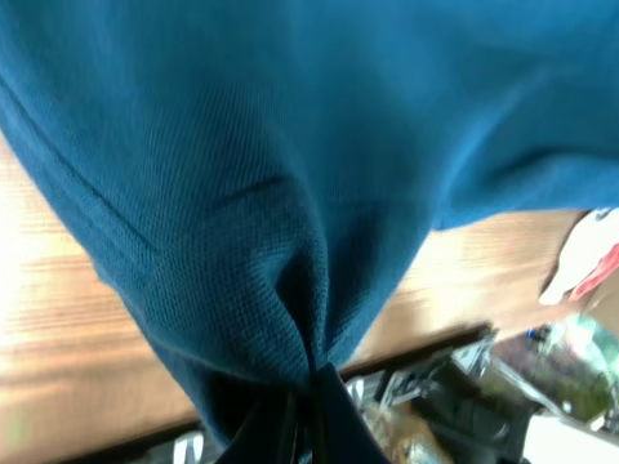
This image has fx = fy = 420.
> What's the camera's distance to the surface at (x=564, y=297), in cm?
77.8 cm.
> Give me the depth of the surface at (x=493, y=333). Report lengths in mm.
664 mm.
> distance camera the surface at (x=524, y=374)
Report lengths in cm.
205.5 cm.
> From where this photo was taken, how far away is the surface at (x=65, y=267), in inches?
10.6 in.
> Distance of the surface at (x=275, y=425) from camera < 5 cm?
Nope.
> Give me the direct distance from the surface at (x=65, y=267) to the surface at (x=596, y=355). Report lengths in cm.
248.5 cm.
